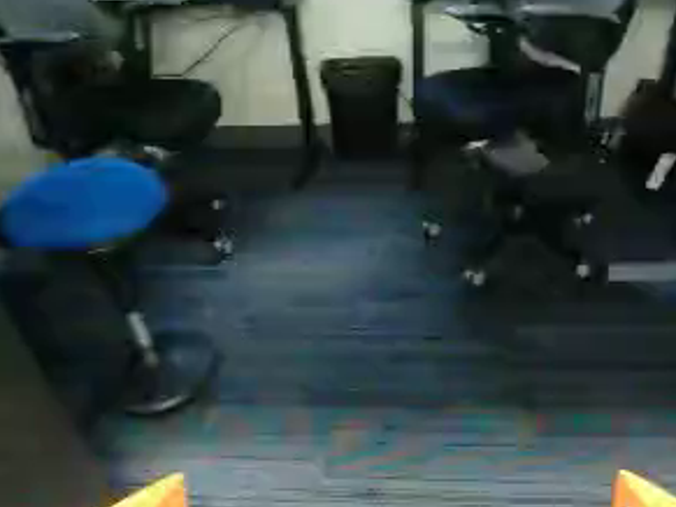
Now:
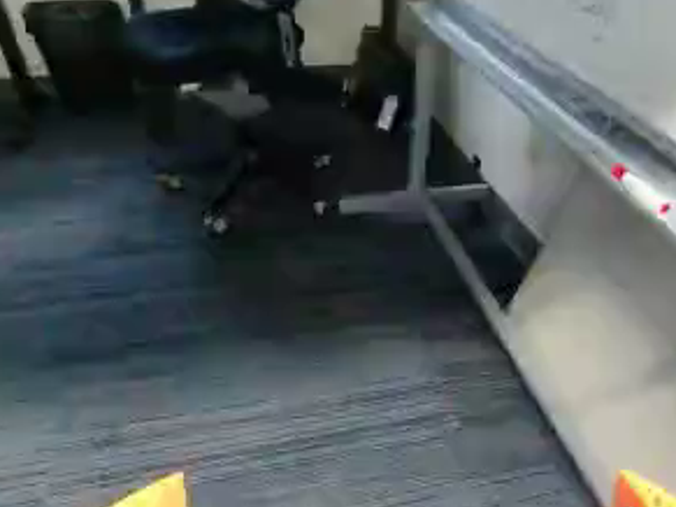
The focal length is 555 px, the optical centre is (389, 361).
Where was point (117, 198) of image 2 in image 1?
[380, 242]
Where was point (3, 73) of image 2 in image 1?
[294, 120]
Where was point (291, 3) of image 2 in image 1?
[604, 63]
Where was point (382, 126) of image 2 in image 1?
[651, 186]
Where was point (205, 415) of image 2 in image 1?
[462, 485]
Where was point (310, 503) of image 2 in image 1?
out of view
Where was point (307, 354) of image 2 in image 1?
[571, 435]
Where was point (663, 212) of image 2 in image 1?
out of view
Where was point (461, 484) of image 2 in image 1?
out of view
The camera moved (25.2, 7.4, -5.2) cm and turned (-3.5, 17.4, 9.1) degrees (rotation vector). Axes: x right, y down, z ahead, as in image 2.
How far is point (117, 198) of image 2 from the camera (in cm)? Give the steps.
In image 1: (380, 242)
Lens distortion: small
Corrected for the turn = (380, 242) rotated by (3.5, -17.4, -9.1) degrees = (181, 215)
Parallax in x = 181 − 117 = 64 px
Pixels from centre = 181 − 389 = -208 px
Depth = (focal length × move right − pixels from centre × move ahead) ÷ parallax = (555 × 25.2 − (-208) × (-5.2)) ÷ 64 = (13986 − 1081.6) ÷ 64 = 12904.4 ÷ 64 = 201.6 cm
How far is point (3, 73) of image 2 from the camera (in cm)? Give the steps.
In image 1: (294, 120)
Lens distortion: small
Corrected for the turn = (294, 120) rotated by (3.5, -17.4, -9.1) degrees = (51, 82)
Parallax in x = 51 − 3 = 48 px
Pixels from centre = 51 − 389 = -338 px
Depth = (focal length × move right − pixels from centre × move ahead) ÷ parallax = (555 × 25.2 − (-338) × (-5.2)) ÷ 48 = (13986 − 1757.6) ÷ 48 = 12228.4 ÷ 48 = 254.8 cm
